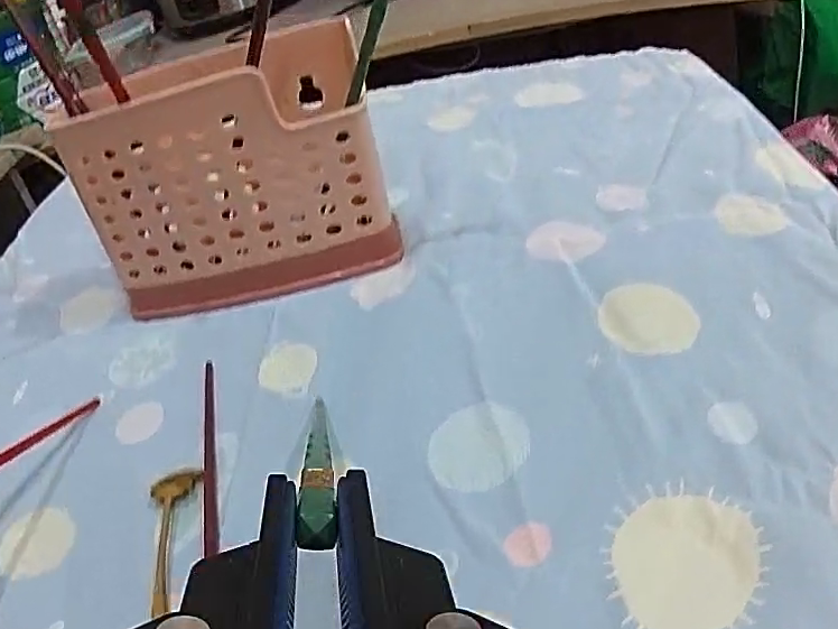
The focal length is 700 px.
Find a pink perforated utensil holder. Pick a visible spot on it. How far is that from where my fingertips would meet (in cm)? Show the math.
Where the fingertips would meet: pixel (325, 517), depth ≈ 12.9 cm
Pink perforated utensil holder: pixel (231, 181), depth ≈ 39.1 cm
Ahead = object depth − fingertip depth = 39.1 − 12.9 = 26.2 cm
Right of the fingertips ≈ -5.2 cm
Down from the fingertips ≈ -11.9 cm
Straight-line distance = √(ahead² + right² + down²) = √(26.2² + (-5.2)² + (-11.9)²) = 29.2 cm
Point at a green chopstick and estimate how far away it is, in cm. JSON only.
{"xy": [355, 90], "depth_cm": 36.8}
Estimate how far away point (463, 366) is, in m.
0.34
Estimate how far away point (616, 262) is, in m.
0.36
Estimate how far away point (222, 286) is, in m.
0.44
